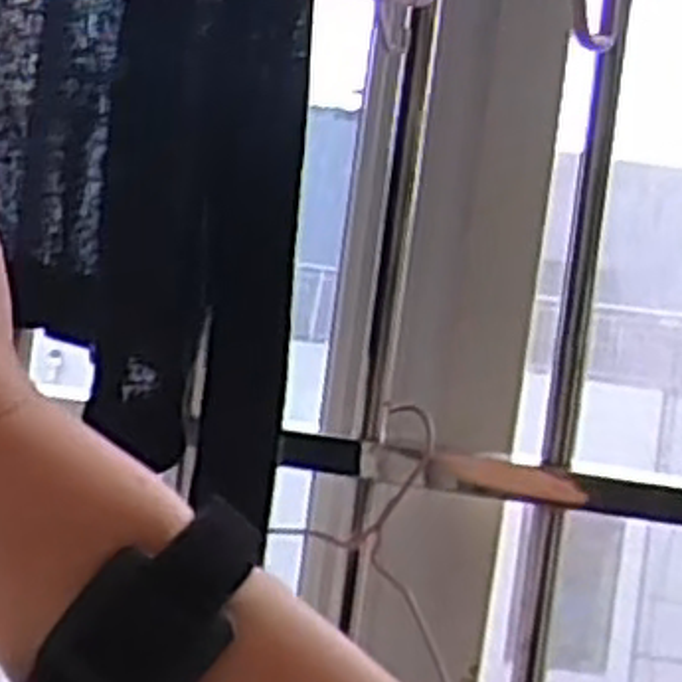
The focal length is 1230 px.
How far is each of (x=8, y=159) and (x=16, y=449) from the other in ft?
1.692

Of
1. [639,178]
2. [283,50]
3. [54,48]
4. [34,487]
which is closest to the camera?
[34,487]

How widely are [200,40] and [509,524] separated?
0.384 m

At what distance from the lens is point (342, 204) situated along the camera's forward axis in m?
0.956

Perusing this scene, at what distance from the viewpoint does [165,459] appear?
68.4 cm

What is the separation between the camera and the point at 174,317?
2.251ft

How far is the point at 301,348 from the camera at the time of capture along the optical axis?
971mm

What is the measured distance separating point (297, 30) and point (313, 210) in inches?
13.36

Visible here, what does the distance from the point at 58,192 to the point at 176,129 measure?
0.128m

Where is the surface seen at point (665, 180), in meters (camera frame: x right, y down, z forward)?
(0.227, -0.112, 0.842)

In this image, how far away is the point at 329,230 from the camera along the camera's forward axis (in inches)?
37.89

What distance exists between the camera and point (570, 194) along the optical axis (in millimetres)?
805

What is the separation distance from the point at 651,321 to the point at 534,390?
0.110m

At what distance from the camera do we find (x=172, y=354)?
2.249ft

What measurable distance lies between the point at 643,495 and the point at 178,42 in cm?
41.8

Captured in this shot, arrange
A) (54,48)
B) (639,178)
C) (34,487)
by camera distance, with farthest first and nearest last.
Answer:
1. (639,178)
2. (54,48)
3. (34,487)

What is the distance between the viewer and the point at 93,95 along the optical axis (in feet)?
2.443

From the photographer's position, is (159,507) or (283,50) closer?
(159,507)

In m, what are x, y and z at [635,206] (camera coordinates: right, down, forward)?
(0.211, -0.096, 0.864)

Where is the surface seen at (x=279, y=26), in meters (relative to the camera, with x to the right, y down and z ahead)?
(-0.032, -0.165, 0.644)

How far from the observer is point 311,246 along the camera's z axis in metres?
0.974

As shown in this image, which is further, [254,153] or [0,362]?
[254,153]

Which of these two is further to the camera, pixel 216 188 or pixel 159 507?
pixel 216 188
